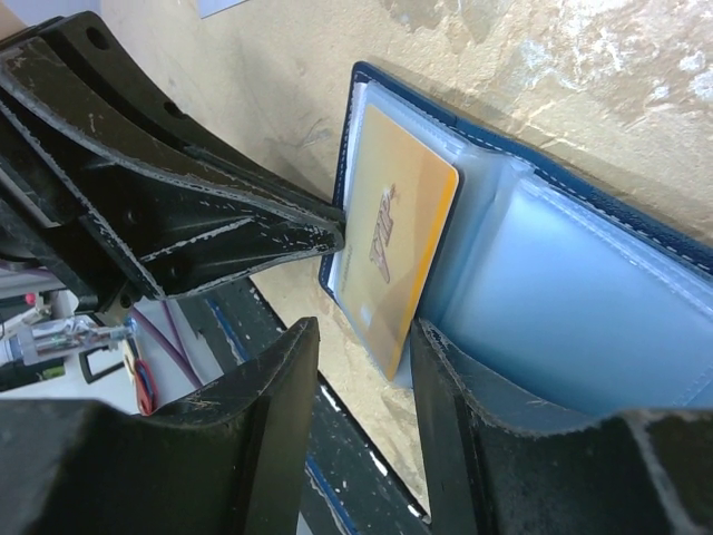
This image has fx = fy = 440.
- please estimate depth for pixel (325, 272)
Use centimetres.
- The camera is separated from pixel (325, 272) by 20.2 cm.
- Can you tell me whether pixel (429, 394) or pixel (84, 65) is closer to the camera?
- For pixel (429, 394) versus pixel (84, 65), closer to the camera is pixel (429, 394).
- When you look at this picture and think about how far things are from the camera, which would you say is nearer, pixel (279, 76) or pixel (326, 86)?
- In the depth comparison of pixel (279, 76) and pixel (326, 86), the closer one is pixel (326, 86).
- Can you measure pixel (429, 394) to pixel (84, 65) in centimetres?
- The distance from pixel (429, 394) to pixel (84, 65) is 15.2 cm.
